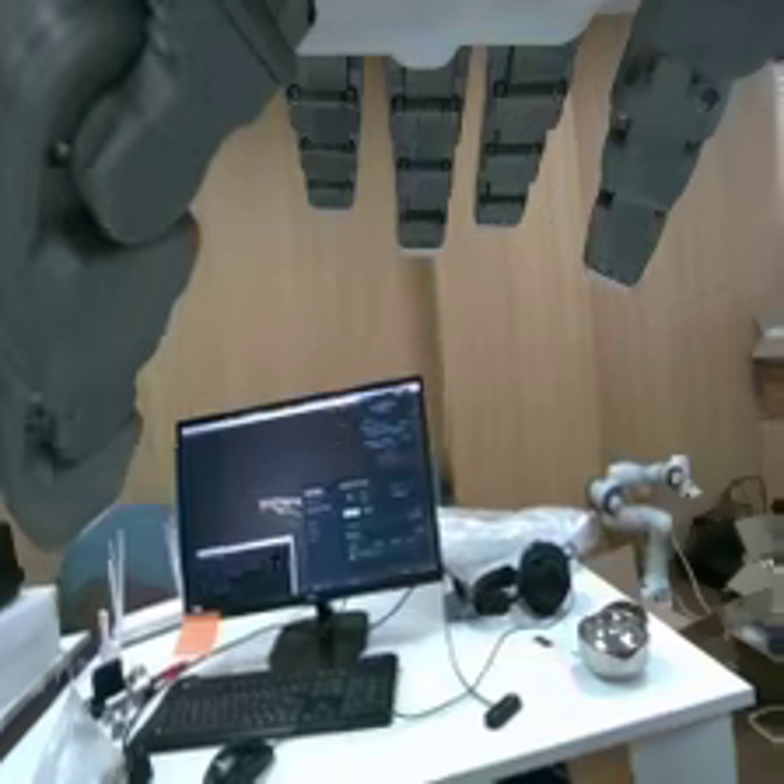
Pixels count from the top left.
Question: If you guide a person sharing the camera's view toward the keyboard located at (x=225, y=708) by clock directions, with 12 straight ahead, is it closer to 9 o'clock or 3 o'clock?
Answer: 9 o'clock

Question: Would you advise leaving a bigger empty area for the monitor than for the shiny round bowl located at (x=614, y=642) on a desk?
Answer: yes

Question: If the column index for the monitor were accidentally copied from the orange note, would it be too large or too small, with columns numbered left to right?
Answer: too small

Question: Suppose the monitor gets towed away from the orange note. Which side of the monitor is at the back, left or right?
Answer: left

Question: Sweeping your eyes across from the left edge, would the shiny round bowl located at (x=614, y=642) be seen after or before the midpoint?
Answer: after

